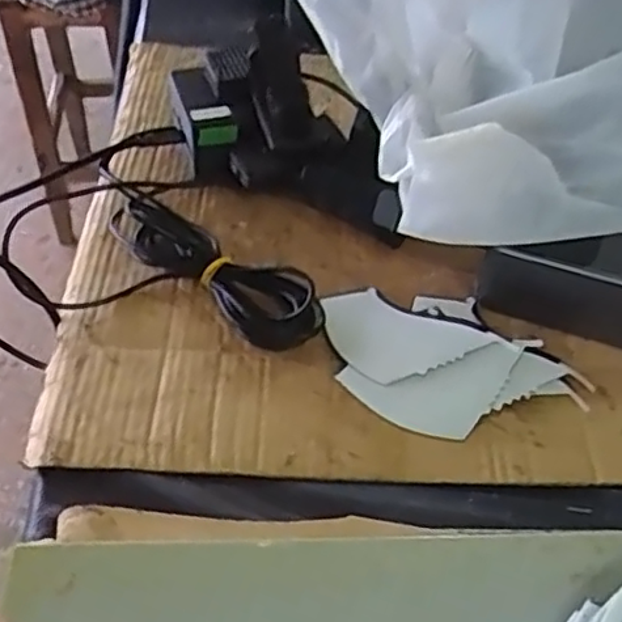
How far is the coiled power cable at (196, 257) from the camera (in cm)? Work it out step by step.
Edge pixels: (111, 222), (321, 330)
Physical size ≈ 14.1 cm
Apparent size = √((321 - 111)² + (330 - 222)²) = 236 px
Focal length ≈ 770 px
Depth = focal length × physical size / apparent size = 770 × 14.1 / 236 = 46.0 cm
